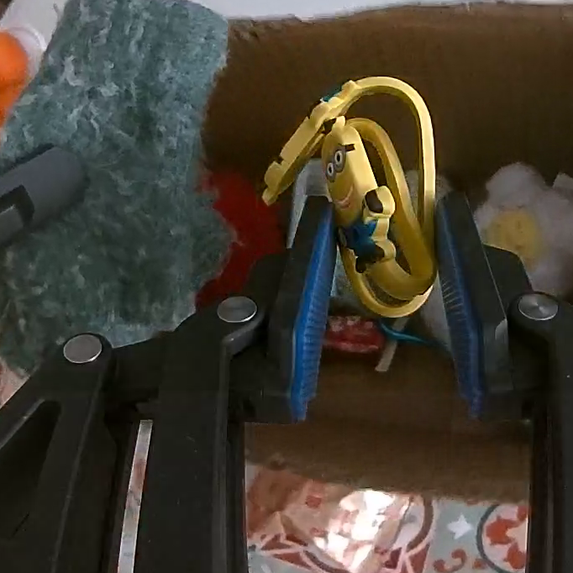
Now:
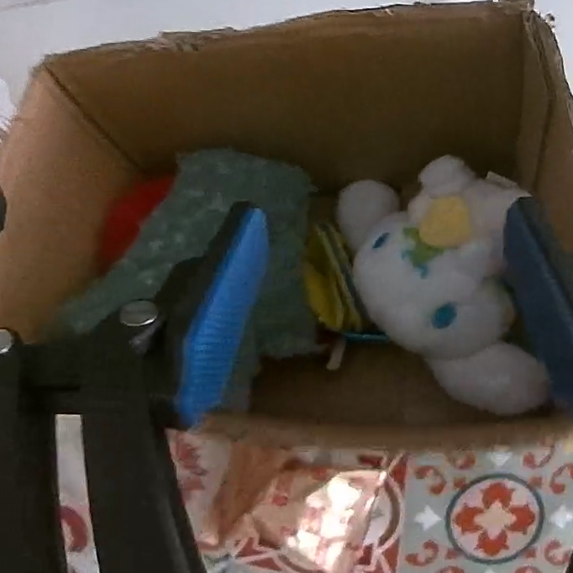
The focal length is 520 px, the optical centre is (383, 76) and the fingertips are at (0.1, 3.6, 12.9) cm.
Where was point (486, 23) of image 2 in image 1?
[572, 24]
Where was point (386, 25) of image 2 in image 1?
[464, 21]
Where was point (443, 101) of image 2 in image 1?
[519, 103]
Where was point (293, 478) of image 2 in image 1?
[328, 481]
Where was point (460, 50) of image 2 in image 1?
[542, 50]
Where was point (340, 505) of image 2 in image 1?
[373, 509]
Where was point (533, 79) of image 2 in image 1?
out of view
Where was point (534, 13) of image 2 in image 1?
out of view
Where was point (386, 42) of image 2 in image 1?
[464, 38]
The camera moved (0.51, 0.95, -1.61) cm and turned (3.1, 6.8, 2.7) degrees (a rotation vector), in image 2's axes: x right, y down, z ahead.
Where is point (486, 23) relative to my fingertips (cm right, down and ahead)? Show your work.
Match in image 1: (572, 24)
Lens distortion: small
Corrected for the turn = (572, 24) rotated by (-3.1, -6.8, -2.7) degrees = (502, 47)
Shift in y = 47 - 23 = 24 px
Pixels from centre = 47 - 76 = -29 px
Depth = (focal length × move down - pixels from centre × move ahead) / shift = (520 × 0.95 - (-29) × (-1.61)) / 24 = (494 - 46.69) / 24 = 447.31 / 24 = 18.6 cm
Right of the camera = (x - centre x) × depth / focal length = (486 - 383) × 18.6 / 520 = 3.7 cm
Down from the camera = (y - centre y) × depth / focal length = (23 - 76) × 18.6 / 520 = -1.9 cm
Offset = (right, down, depth) - fingertips = (3.7, -1.9, 18.6) - (0.1, 3.6, 12.9) = (3.6, -5.5, 5.7) cm
If I closed now, would that point be between the fingertips? no
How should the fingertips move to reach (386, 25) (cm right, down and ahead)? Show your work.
Match in image 1: (464, 21)
Lens distortion: small
Corrected for the turn = (464, 21) rotated by (-3.1, -6.8, -2.7) degrees = (399, 48)
Shift in y = 48 - 25 = 23 px
Pixels from centre = 48 - 76 = -28 px
Depth = (focal length × move down - pixels from centre × move ahead) / shift = (520 × 0.95 - (-28) × (-1.61)) / 23 = (494 - 45.08) / 23 = 448.92 / 23 = 19.5 cm
Right of the camera = (x - centre x) × depth / focal length = (386 - 383) × 19.5 / 520 = 0.1 cm
Down from the camera = (y - centre y) × depth / focal length = (25 - 76) × 19.5 / 520 = -1.9 cm
Offset = (right, down, depth) - fingertips = (0.1, -1.9, 19.5) - (0.1, 3.6, 12.9) = (0.0, -5.5, 6.6) cm
If I closed now, would that point be between the fingertips? no
